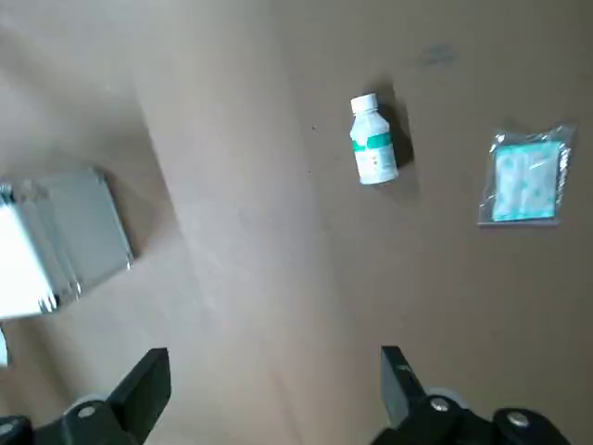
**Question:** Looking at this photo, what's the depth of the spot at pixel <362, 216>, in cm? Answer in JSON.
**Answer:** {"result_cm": 47.8}

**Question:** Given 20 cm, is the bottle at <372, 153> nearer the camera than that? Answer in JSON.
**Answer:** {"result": false}

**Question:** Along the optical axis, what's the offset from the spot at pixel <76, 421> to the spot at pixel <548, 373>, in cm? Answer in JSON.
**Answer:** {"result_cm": 39.5}

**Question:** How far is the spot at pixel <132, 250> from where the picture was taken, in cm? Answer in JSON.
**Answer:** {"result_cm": 57.4}

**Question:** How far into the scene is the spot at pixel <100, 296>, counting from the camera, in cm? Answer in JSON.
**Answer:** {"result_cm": 61.7}

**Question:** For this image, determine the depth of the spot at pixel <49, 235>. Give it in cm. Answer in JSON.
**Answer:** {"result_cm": 43.7}

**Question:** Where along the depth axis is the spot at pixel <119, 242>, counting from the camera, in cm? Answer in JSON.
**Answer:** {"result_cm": 54.5}

